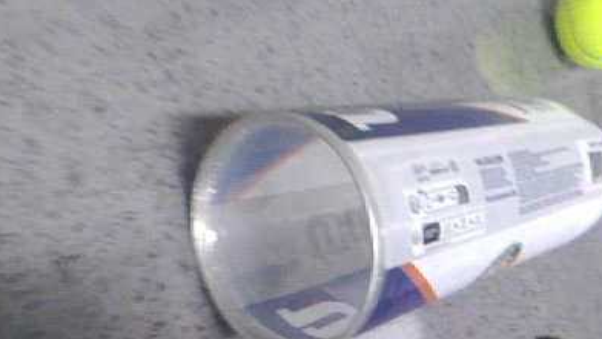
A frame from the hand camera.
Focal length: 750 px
Depth estimate for the tennis can, please. Roughly is fine. Spell it out.
two hundred thirty-five millimetres
How wide do my fingers need to spread to hold the tennis can? Roughly is fine. Spell it out.
sixty-four millimetres
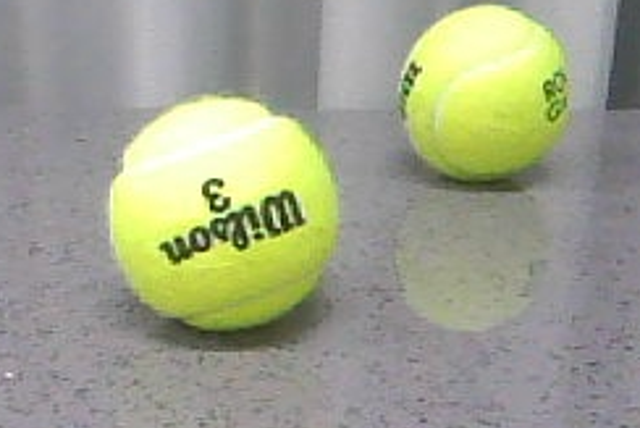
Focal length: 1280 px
Depth estimate for the tennis ball at (226, 198), please. Roughly is fine. Spell it out.
three hundred fifty-nine millimetres
How wide do my fingers need to spread to hold the tennis ball at (226, 198)? Roughly is fine. Spell it out.
sixty-five millimetres
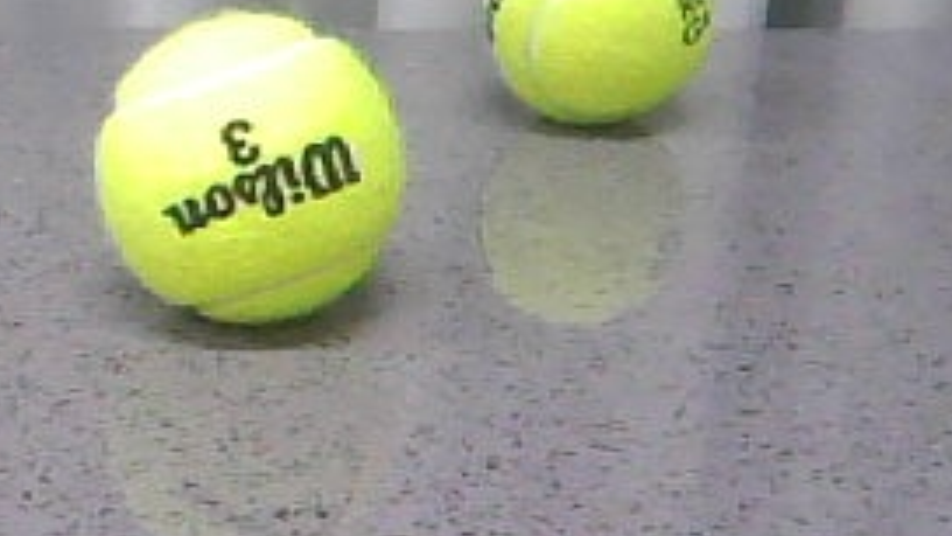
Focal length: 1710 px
Depth estimate for the tennis ball at (250, 138), please. Roughly is fine. Spell it out.
three hundred fifty-eight millimetres
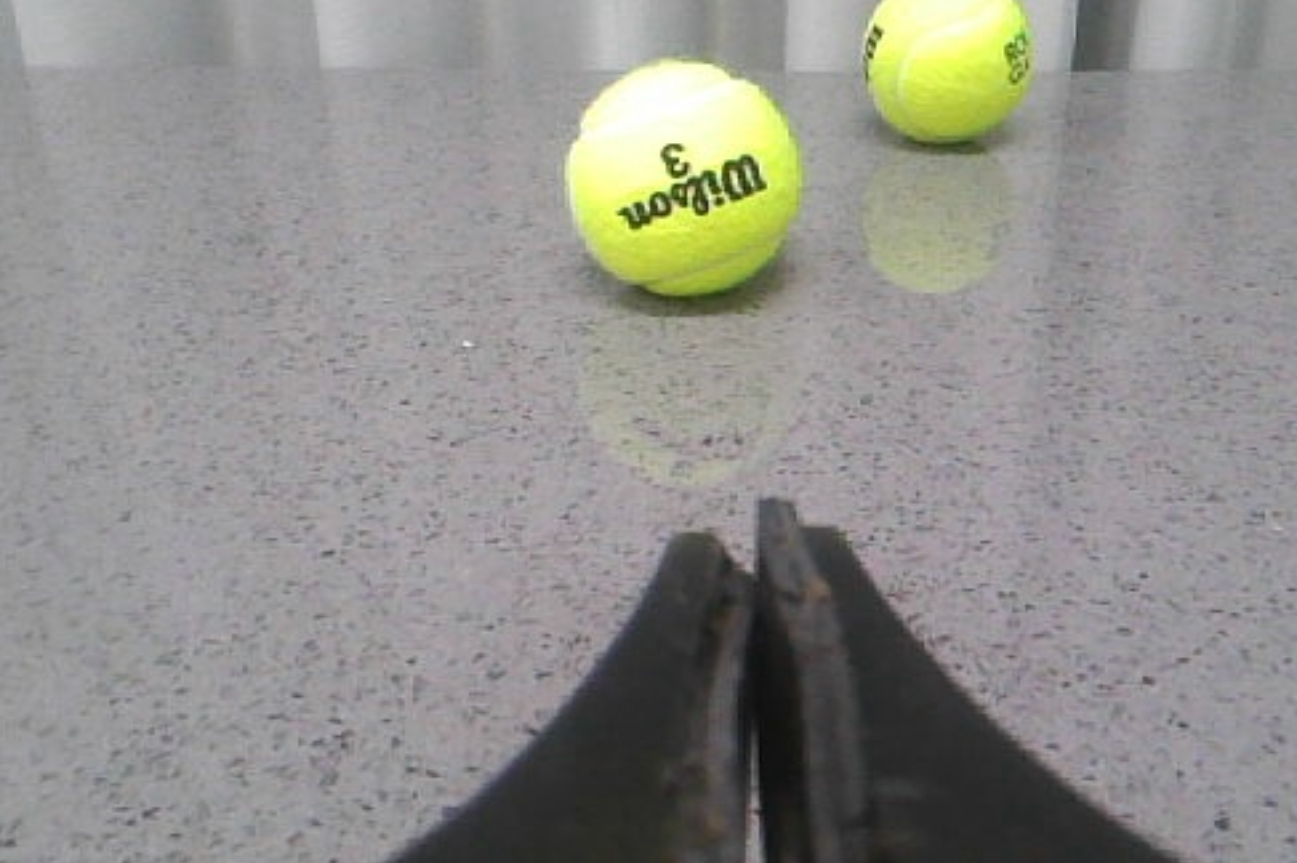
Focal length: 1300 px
Depth estimate for the tennis ball at (683, 158), please. Roughly is fine. Spell it out.
three hundred sixty-one millimetres
